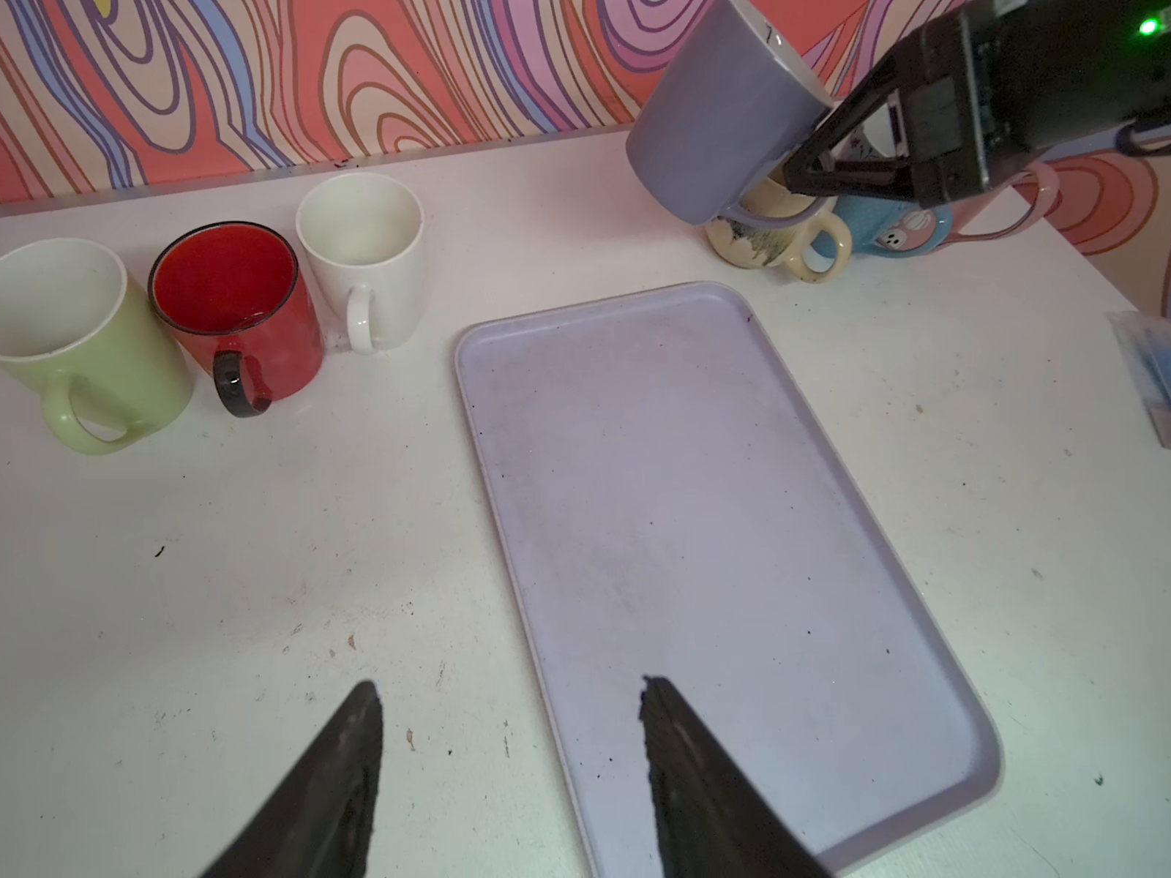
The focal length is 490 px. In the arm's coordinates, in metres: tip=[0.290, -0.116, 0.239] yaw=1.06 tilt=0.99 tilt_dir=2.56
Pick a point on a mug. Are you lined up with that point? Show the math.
Mug: pixel (711, 113)
Going straight down, the gripper lands at: (472, 726)
Offset right in the picture ≈ 0.114 m
Offset up in the picture ≈ 0.268 m
Picture right, in the arm's axes = (cos(yaw), sin(yaw)) = (cos(1.06), sin(1.06)) = (0.489, 0.872)
Picture up, in the arm's axes = (-sin(yaw), cos(yaw)) = (-0.872, 0.489)
Move = offset right × picture right + offset up × picture up = 0.114 × (0.489, 0.872) + 0.268 × (-0.872, 0.489) = (-0.178, 0.230) m
New position = tip + move = (0.290, -0.116) + (-0.178, 0.230) = (0.112, 0.114) m
Length of the move = √((-0.178)² + 0.230²) = 0.291 m
Lined up (within 0.02 m)? 0.291 ≥ 0.02, so no
